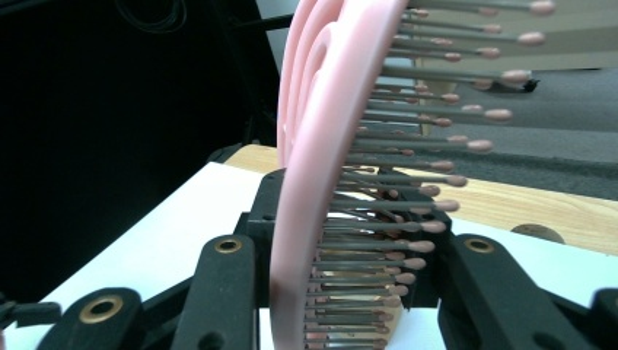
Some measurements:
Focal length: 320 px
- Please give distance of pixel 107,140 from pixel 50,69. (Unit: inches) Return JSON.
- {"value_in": 11.0}
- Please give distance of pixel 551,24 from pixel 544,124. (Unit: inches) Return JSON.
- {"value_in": 20.0}
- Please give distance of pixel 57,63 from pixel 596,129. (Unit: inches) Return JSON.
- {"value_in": 79.0}
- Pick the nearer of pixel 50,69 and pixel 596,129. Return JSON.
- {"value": "pixel 50,69"}
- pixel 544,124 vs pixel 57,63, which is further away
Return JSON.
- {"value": "pixel 544,124"}
